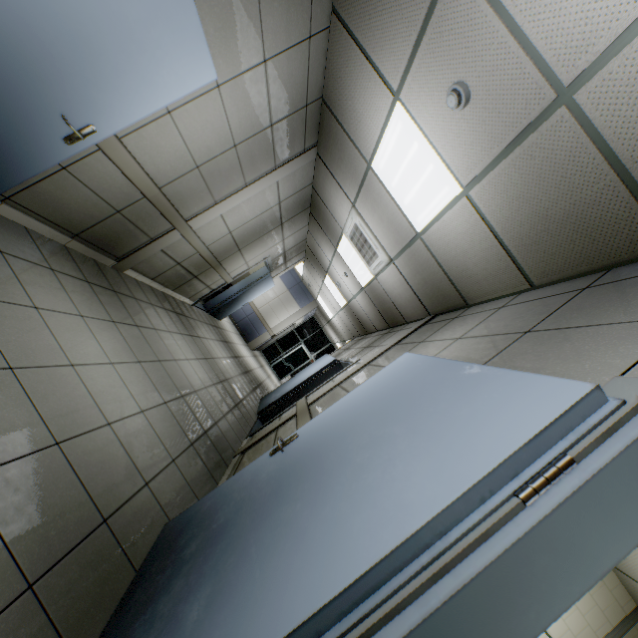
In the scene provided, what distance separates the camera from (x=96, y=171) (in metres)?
2.83

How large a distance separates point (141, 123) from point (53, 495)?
275 cm

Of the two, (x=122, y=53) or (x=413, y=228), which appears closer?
(x=122, y=53)

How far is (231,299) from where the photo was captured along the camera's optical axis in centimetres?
889

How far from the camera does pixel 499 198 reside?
241 cm

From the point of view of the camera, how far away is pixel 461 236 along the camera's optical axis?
3047 millimetres

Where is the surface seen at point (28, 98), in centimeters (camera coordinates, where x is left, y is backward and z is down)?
(172, -189, -131)

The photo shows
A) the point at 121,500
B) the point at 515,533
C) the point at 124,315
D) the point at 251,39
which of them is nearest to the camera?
the point at 515,533

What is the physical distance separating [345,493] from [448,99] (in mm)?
2526

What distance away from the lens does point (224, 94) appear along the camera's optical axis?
9.57ft

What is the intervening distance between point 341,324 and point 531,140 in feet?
30.6

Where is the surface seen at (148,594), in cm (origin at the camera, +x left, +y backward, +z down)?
(76, -141, 122)

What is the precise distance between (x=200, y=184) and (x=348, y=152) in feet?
6.06

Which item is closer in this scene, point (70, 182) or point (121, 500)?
point (121, 500)

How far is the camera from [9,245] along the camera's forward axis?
248 cm

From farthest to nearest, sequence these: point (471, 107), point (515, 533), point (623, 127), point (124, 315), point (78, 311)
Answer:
point (124, 315), point (78, 311), point (471, 107), point (623, 127), point (515, 533)

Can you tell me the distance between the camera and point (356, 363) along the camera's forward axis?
511 cm

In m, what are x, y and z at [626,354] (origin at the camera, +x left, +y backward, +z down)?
(-1.12, -1.16, 0.13)

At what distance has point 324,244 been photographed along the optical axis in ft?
23.7

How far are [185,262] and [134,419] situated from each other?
11.3ft

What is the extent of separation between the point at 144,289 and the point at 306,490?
4.55 metres

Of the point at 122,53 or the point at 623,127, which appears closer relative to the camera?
the point at 623,127

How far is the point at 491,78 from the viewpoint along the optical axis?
1.95 m
